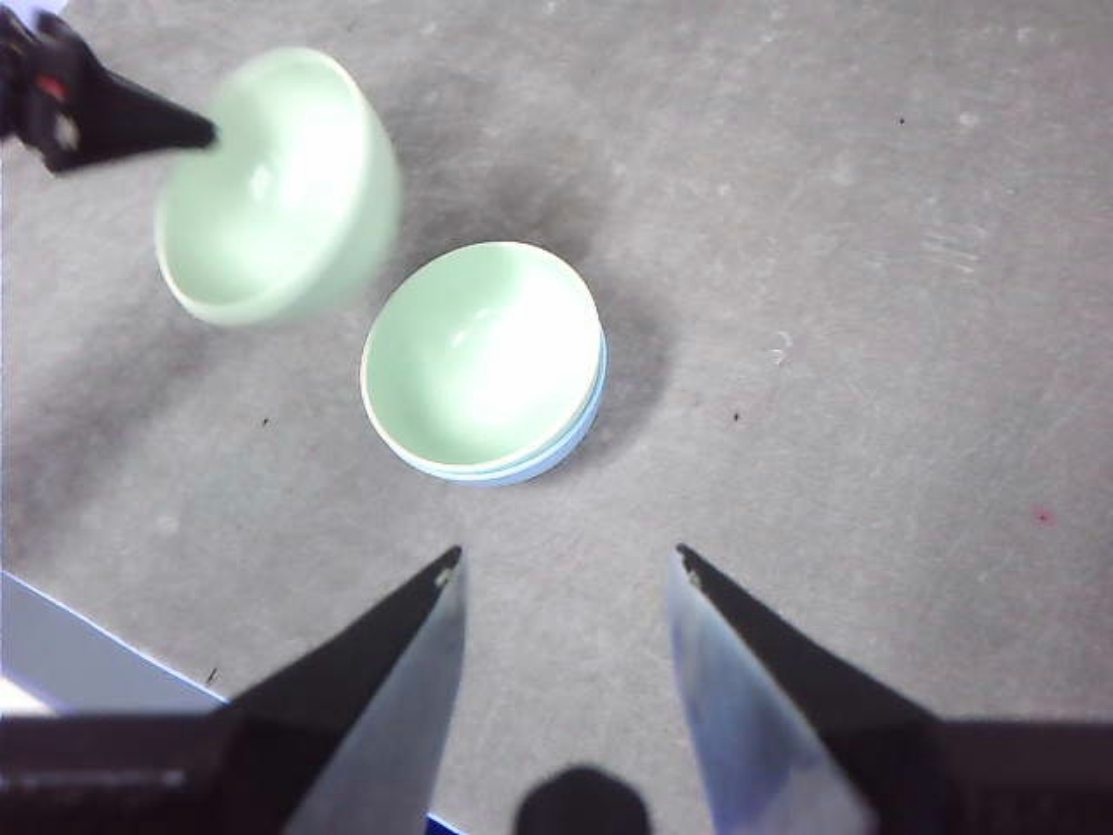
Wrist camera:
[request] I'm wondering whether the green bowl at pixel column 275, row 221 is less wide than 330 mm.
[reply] yes
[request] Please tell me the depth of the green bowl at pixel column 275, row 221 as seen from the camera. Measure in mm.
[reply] around 448 mm
